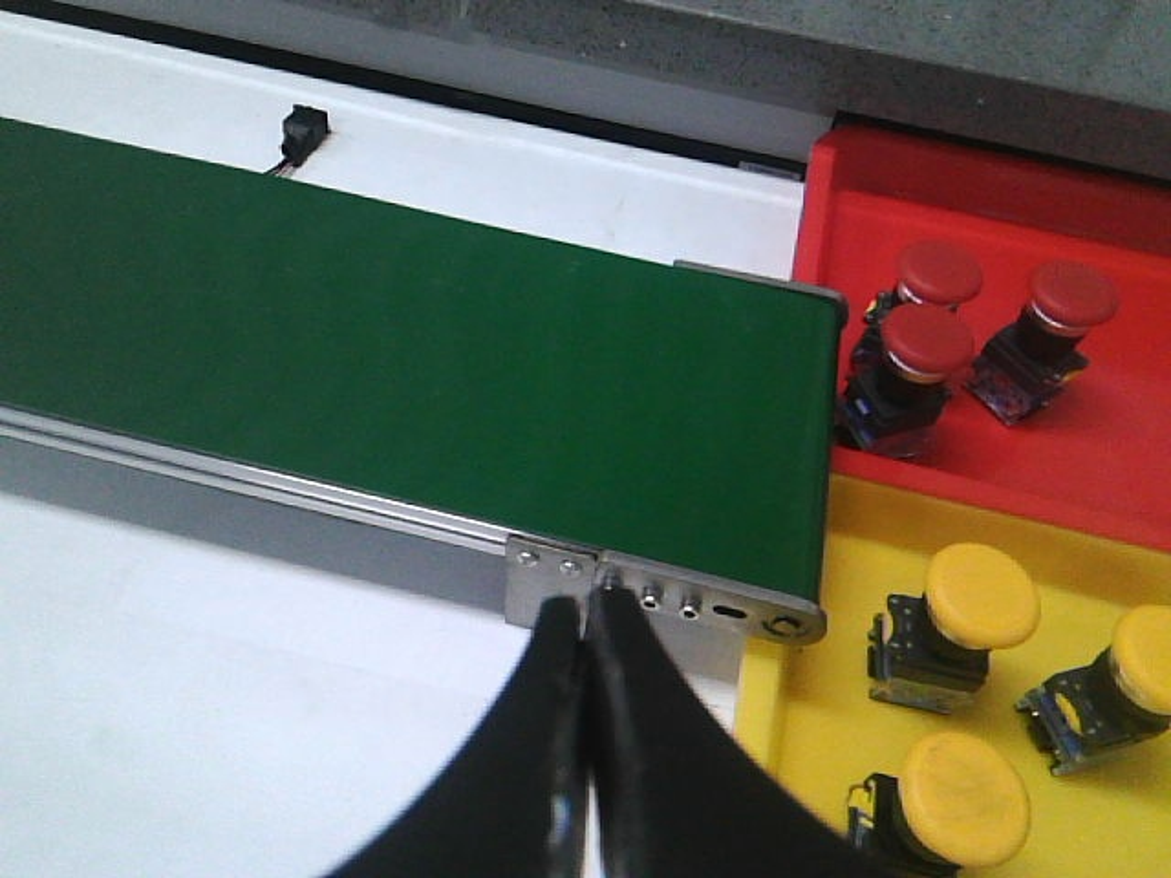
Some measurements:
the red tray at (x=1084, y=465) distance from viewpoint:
0.433 metres.
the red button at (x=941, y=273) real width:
0.036 metres.
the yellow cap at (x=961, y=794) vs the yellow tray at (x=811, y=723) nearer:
The yellow cap.
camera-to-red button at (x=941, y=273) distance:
0.397 metres.
